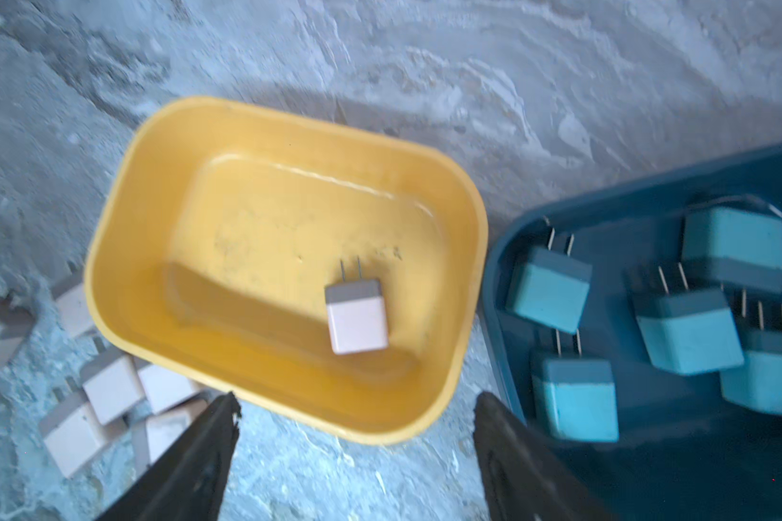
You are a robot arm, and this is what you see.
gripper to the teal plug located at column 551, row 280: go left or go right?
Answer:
Right.
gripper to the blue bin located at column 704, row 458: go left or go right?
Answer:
Right.
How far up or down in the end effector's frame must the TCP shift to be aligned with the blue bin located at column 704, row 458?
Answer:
12.7cm down.
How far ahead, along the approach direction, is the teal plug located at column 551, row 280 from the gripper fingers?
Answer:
About 11.6cm.
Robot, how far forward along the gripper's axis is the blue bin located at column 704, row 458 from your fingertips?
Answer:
About 6.4cm.
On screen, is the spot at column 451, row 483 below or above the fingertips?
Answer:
Below.
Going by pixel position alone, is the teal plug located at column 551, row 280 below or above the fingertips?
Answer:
Above.
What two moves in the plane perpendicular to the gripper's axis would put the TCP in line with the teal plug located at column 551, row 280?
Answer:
12.4cm to the right, 3.3cm down.
